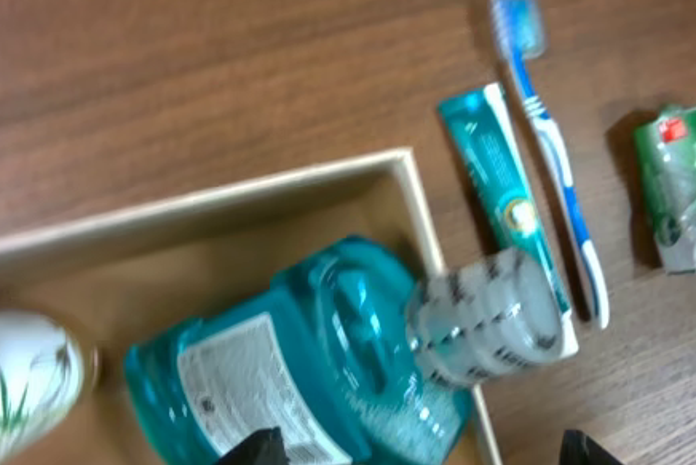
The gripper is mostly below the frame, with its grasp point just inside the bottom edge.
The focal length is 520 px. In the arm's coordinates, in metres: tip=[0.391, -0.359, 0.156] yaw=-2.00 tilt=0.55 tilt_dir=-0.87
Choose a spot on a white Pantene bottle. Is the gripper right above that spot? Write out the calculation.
White Pantene bottle: pixel (2, 368)
Going straight down, the gripper lands at: (372, 395)
Gap right in the image: about -0.108 m
Gap up in the image: about 0.005 m
Image right, in the arm's axes = (cos(yaw), sin(yaw)) = (cos(-2.00), sin(-2.00)) = (-0.416, -0.909)
Image up, in the arm's axes = (-sin(yaw), cos(yaw)) = (0.909, -0.416)
Move = gap right * image right + gap up * image up = -0.108 * (-0.416, -0.909) + 0.005 * (0.909, -0.416) = (0.049, 0.096) m
Goal = tip + move = (0.391, -0.359) + (0.049, 0.096) = (0.440, -0.263) m
Distance to move = sqrt(0.049^2 + 0.096^2) = 0.108 m
Lined up (within 0.02 m)? 0.108 >= 0.02, so no
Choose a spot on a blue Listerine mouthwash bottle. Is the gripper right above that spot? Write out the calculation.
Blue Listerine mouthwash bottle: pixel (297, 365)
Going straight down, the gripper lands at: (372, 395)
Gap right in the image: about -0.021 m
Gap up in the image: about 0.007 m
Image right, in the arm's axes = (cos(yaw), sin(yaw)) = (cos(-2.00), sin(-2.00)) = (-0.416, -0.909)
Image up, in the arm's axes = (-sin(yaw), cos(yaw)) = (0.909, -0.416)
Move = gap right * image right + gap up * image up = -0.021 * (-0.416, -0.909) + 0.007 * (0.909, -0.416) = (0.015, 0.016) m
Goal = tip + move = (0.391, -0.359) + (0.015, 0.016) = (0.406, -0.343) m
Distance to move = sqrt(0.015^2 + 0.016^2) = 0.022 m
Lined up (within 0.02 m)? 0.022 >= 0.02, so no
